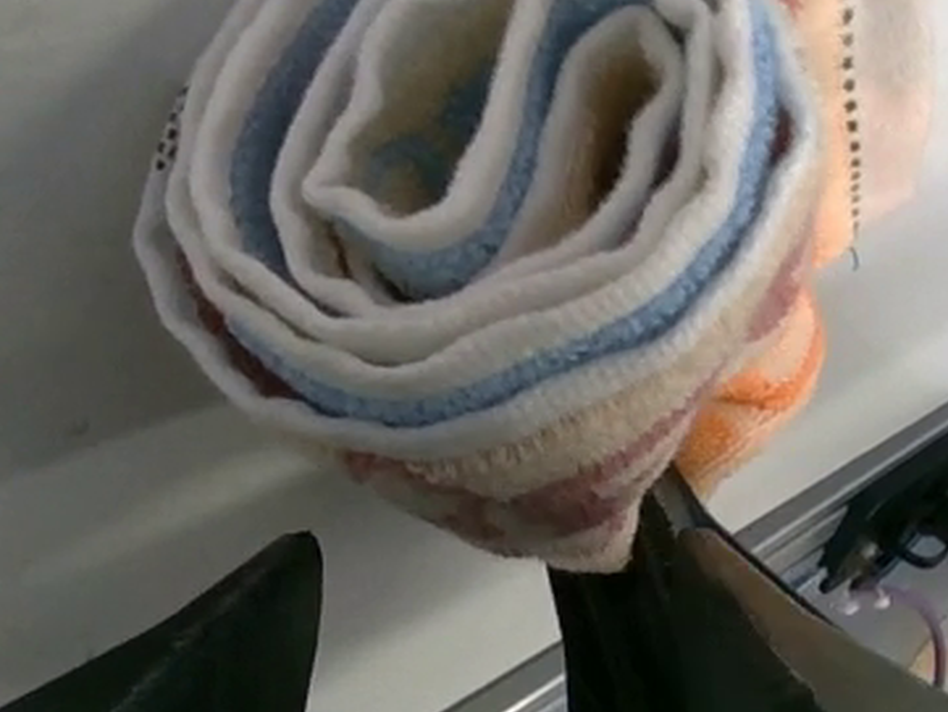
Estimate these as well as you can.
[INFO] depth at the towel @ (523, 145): 108 mm
